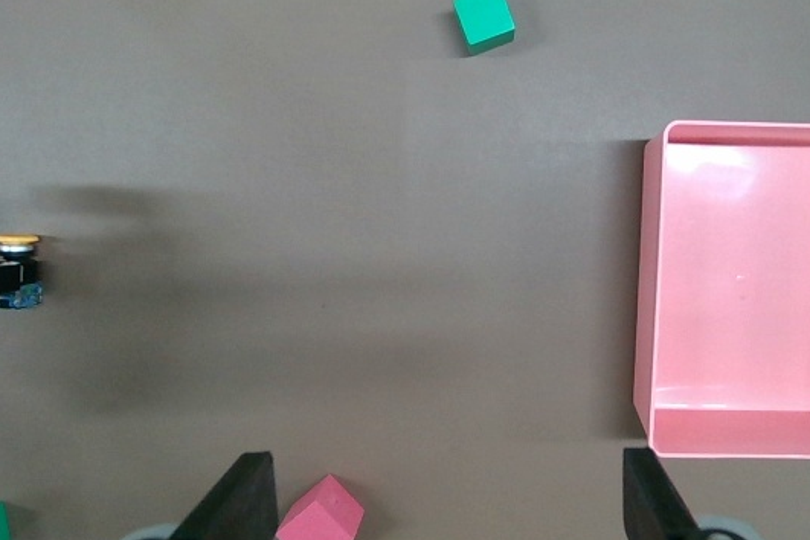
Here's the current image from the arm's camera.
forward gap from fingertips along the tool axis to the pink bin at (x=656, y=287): 401 millimeters
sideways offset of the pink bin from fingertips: Right by 176 millimeters
